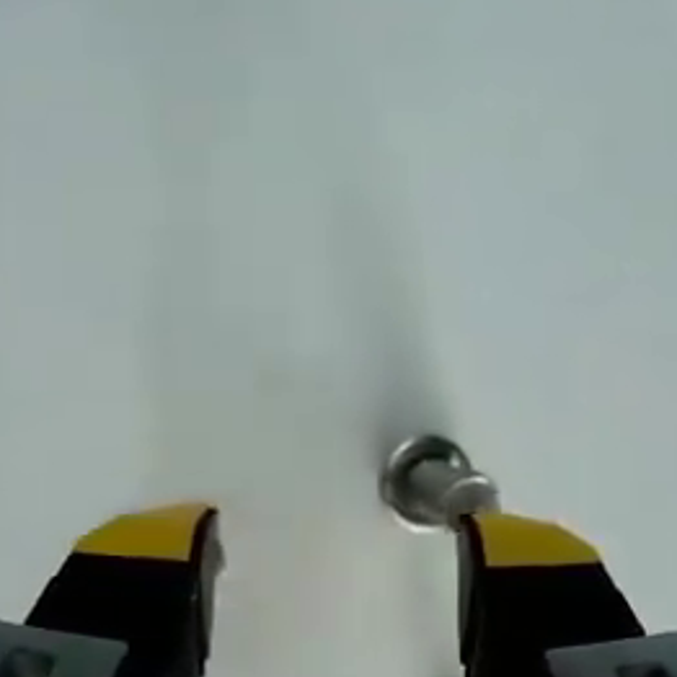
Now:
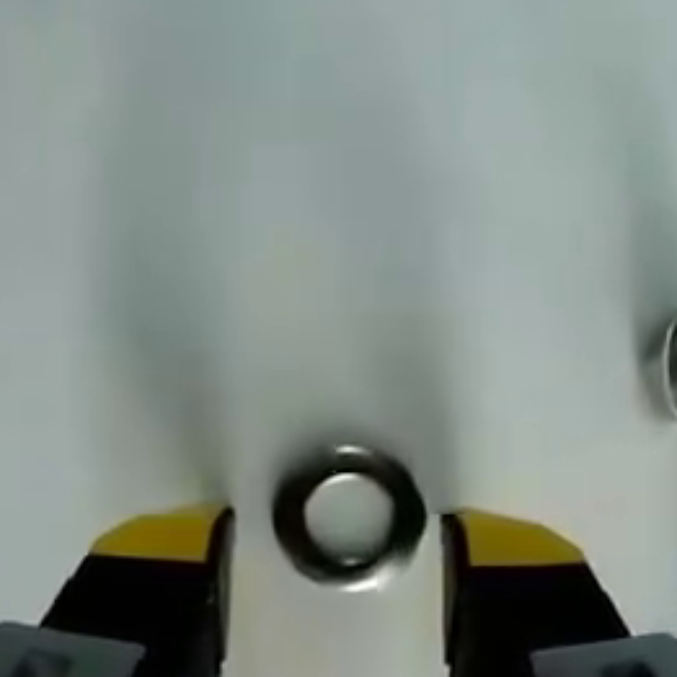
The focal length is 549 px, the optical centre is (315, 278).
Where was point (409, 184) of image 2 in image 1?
[198, 348]
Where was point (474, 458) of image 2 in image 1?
[238, 529]
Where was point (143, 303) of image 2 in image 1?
[38, 422]
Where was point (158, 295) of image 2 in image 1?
[47, 417]
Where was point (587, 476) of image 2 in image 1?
[322, 547]
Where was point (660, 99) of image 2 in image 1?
[417, 261]
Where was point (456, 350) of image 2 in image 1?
[225, 460]
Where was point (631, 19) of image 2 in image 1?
[408, 186]
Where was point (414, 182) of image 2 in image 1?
[202, 346]
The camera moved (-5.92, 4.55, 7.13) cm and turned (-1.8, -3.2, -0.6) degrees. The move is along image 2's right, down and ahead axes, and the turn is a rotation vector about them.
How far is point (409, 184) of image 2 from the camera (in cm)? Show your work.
Match in image 1: (198, 348)
Lens distortion: small
Without the rotation = (198, 348) rotated by (1.8, 3.2, 0.6) degrees = (229, 329)
Parallax in x = 229 - 409 = -180 px
Pixels from centre = 229 - 315 = -86 px
Depth = (focal length · move right - pixels from centre · move ahead) / parallax = (549 · (-5.92) - (-86) · 7.13) / (-180) = (-3250.08 - (-613.18)) / (-180) = -2636.9 / (-180) = 14.6 cm
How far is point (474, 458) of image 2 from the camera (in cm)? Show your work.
Match in image 1: (238, 529)
Lens distortion: too large to triangulate
Estimated depth ≈ 12.7 cm
